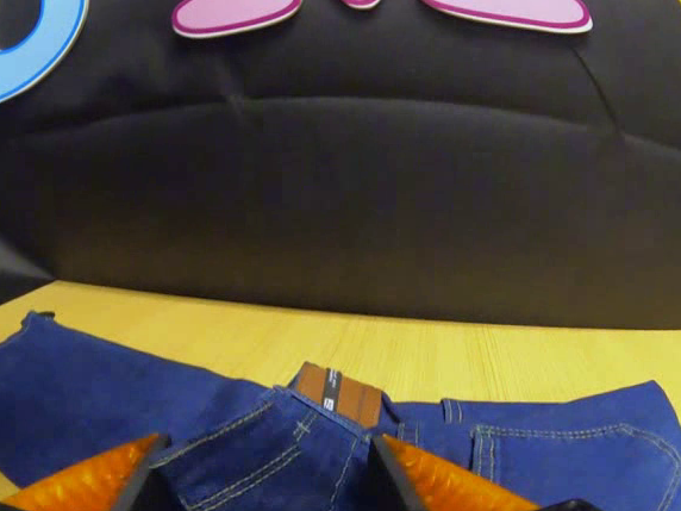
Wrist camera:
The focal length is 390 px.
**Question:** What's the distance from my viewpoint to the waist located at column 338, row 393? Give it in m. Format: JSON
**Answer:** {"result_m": 0.239}

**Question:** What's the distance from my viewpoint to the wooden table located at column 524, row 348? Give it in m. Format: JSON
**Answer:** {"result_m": 0.358}

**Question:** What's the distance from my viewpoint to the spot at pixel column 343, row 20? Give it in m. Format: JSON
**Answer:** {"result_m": 0.265}

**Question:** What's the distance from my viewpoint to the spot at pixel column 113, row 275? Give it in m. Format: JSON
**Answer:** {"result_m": 0.469}

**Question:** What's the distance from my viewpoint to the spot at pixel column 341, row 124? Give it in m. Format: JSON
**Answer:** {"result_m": 0.314}

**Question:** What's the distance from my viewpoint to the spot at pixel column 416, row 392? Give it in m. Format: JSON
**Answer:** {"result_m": 0.304}

